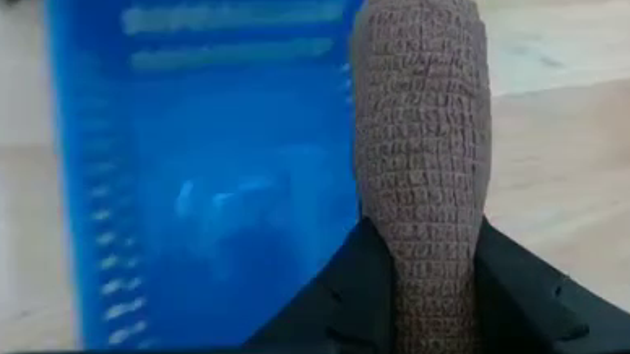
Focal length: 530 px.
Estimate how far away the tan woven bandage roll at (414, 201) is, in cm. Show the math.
True span ~ 2.2 cm
Edges: (361, 204), (484, 199)
Apparent span = sqrt((484 - 361)**2 + (204 - 199)**2) = 123 px
Depth = focal length * true span / apparent span = 530 * 2.2 / 123 = 9.5 cm
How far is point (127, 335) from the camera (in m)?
0.17
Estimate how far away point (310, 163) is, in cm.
22.1
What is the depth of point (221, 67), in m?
0.22
